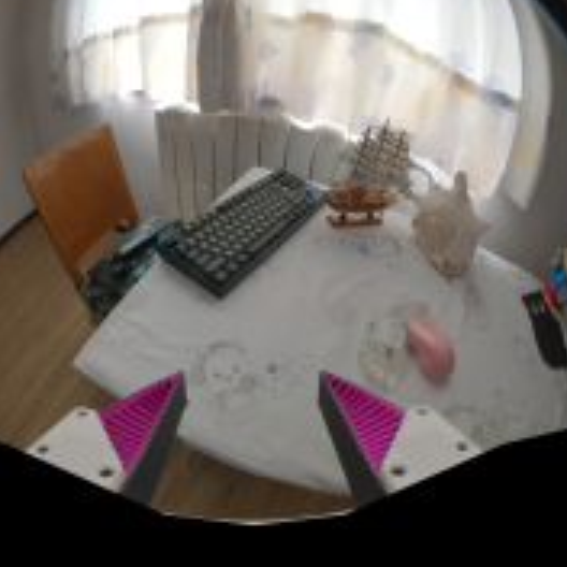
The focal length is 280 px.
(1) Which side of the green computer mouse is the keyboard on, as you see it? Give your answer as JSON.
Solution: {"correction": "the computer mouse is pink, not green", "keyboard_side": "left"}
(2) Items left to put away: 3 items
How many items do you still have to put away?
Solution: I still have 3 items to put away.
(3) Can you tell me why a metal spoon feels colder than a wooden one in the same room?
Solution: Metal conducts heat away from your hand faster than wood does, so it feels colder.
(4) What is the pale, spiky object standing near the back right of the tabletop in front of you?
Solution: It is a large seashell.
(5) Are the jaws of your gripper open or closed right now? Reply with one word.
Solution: Open
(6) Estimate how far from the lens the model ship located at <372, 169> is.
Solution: About 0.481 m.
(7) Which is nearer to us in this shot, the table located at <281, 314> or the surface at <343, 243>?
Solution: The table located at <281, 314>.
